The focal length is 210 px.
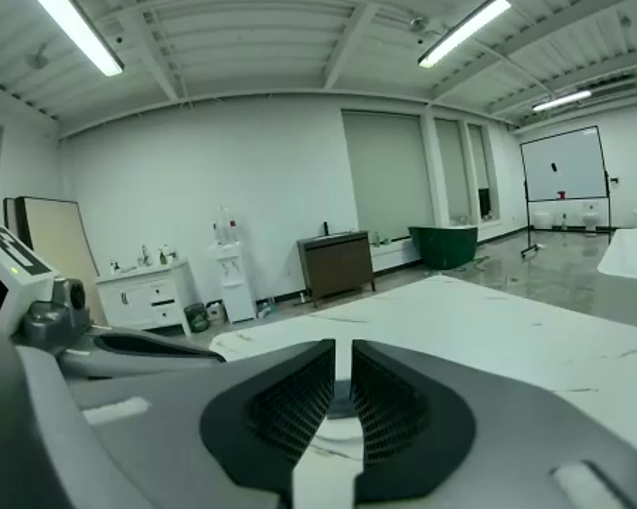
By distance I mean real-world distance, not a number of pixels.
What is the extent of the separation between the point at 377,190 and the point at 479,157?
8.929 ft

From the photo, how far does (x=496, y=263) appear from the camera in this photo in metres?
2.48

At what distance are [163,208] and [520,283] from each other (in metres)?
4.25

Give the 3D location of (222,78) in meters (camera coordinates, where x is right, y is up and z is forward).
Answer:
(-1.252, 2.120, 2.066)

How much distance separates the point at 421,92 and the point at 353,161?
1709 millimetres

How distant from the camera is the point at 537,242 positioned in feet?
8.91

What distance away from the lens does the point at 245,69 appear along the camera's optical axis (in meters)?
2.00

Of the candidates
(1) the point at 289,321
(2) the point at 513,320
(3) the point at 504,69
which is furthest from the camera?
(3) the point at 504,69

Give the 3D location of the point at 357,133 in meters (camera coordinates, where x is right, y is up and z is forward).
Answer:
(0.564, 1.858, 2.930)

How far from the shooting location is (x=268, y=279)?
2.71 m

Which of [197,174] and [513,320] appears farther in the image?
[197,174]

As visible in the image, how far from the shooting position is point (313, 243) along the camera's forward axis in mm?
2293

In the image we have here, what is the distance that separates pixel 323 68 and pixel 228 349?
10.177 feet

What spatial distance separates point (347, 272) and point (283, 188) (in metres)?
1.30

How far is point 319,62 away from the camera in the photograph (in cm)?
204.3

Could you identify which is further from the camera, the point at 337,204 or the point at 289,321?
the point at 337,204

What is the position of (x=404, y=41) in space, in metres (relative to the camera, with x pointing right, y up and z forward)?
(0.904, 2.441, 1.635)

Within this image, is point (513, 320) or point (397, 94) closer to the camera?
point (513, 320)

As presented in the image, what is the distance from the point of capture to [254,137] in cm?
245.1

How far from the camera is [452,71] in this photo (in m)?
2.10

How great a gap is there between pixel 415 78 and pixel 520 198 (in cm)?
385.9

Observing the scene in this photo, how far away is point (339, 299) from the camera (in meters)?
2.48

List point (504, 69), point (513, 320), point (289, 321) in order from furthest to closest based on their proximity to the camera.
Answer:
point (504, 69) > point (289, 321) > point (513, 320)
